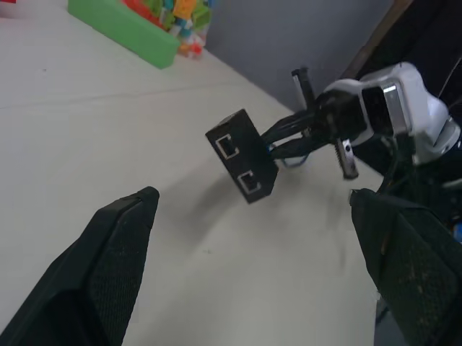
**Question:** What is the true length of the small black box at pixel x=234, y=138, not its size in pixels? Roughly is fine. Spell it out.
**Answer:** seven centimetres

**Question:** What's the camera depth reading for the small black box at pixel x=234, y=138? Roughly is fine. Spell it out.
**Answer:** twenty-one centimetres

